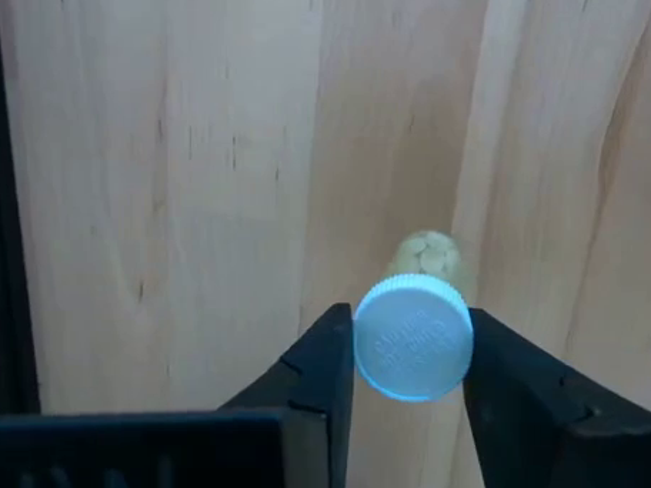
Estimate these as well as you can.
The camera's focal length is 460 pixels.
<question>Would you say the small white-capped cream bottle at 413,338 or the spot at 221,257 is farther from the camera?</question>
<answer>The spot at 221,257.</answer>
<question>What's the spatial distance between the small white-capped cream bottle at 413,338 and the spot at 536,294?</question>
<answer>0.074 m.</answer>
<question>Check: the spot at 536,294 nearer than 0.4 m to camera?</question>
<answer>Yep.</answer>
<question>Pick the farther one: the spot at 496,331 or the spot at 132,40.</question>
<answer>The spot at 132,40.</answer>
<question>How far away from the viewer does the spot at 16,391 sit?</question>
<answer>0.186 m.</answer>
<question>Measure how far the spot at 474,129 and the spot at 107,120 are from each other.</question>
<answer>0.116 m.</answer>
